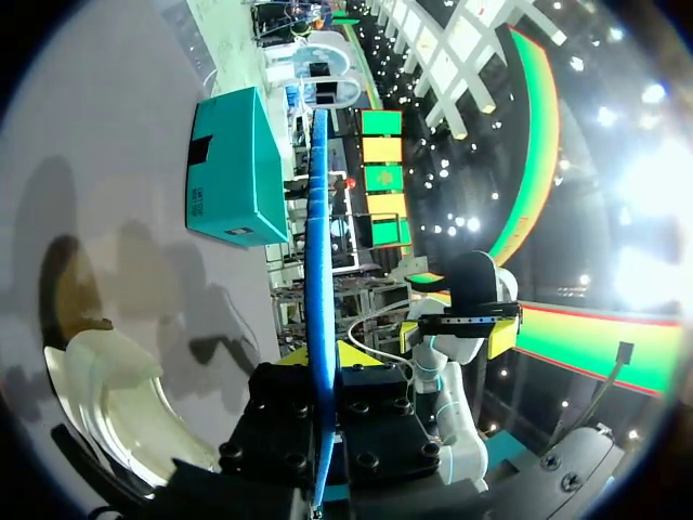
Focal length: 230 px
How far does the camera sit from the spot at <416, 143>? 6.05 m
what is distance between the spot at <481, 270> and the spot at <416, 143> 7.13 m
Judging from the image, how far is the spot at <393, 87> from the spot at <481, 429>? 10.79 m
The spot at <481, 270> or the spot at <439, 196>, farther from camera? The spot at <439, 196>
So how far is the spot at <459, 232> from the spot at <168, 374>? 5.91 m
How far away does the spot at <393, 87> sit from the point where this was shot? 5.97 m
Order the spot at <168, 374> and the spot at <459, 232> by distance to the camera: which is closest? The spot at <168, 374>
